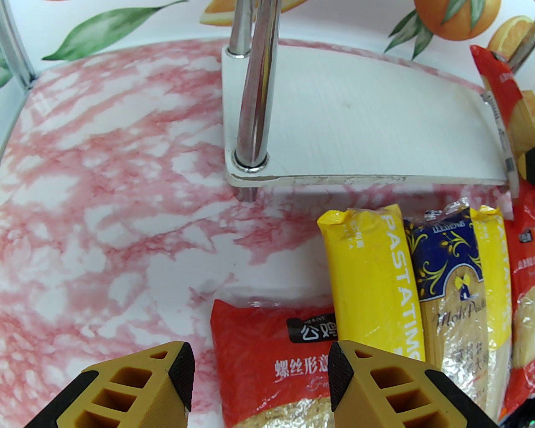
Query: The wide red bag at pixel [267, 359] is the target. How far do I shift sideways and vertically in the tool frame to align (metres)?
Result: 0.013 m to the right, then 0.096 m down
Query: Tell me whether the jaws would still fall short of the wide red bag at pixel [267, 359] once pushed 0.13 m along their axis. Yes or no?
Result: no
